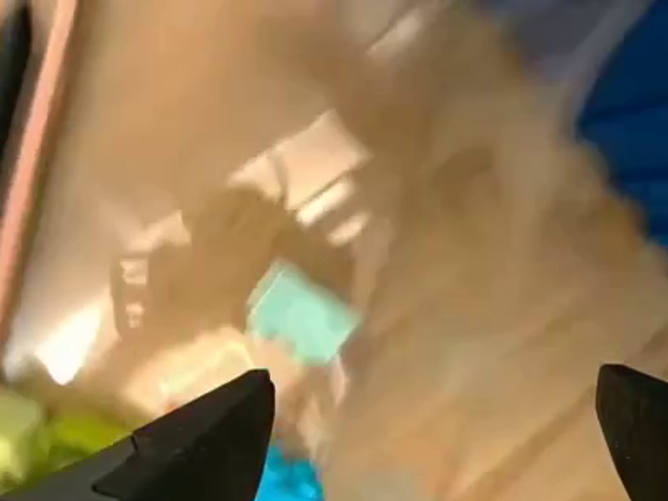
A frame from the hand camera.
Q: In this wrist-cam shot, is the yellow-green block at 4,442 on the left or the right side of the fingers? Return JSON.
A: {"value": "left"}
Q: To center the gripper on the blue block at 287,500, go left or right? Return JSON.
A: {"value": "left"}
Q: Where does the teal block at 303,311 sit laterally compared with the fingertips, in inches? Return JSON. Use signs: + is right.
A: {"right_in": -1.8}
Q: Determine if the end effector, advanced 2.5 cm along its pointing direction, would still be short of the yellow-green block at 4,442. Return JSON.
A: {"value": true}
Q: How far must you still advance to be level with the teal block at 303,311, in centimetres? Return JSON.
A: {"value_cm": 10.4}
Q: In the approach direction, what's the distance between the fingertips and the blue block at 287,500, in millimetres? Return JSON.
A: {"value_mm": 69}
